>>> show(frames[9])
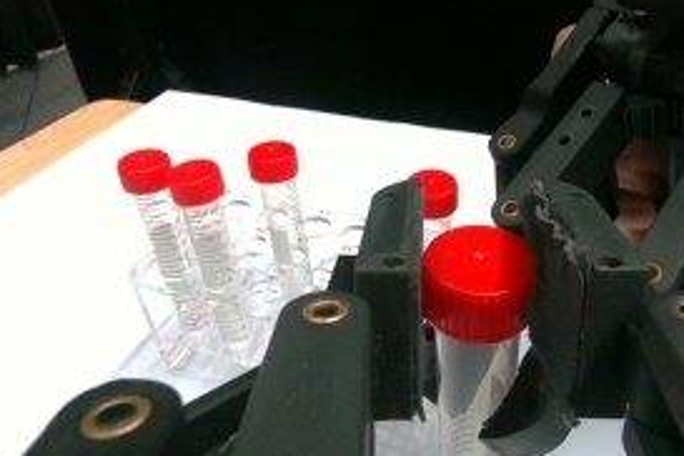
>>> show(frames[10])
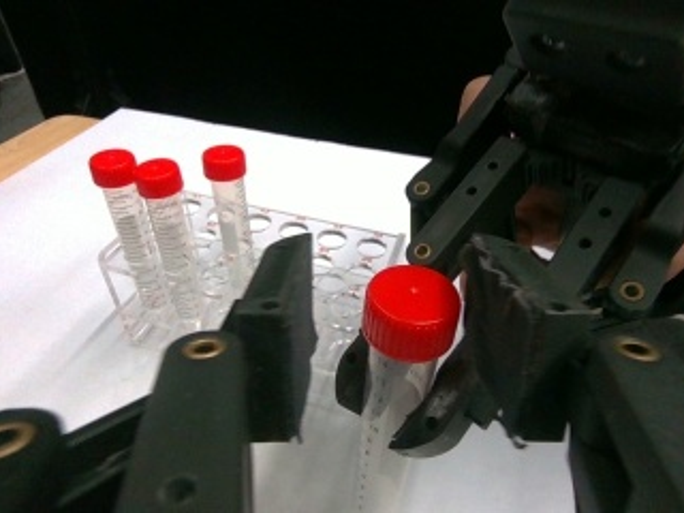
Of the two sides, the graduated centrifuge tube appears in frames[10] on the left.
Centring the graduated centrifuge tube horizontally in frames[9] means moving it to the left.
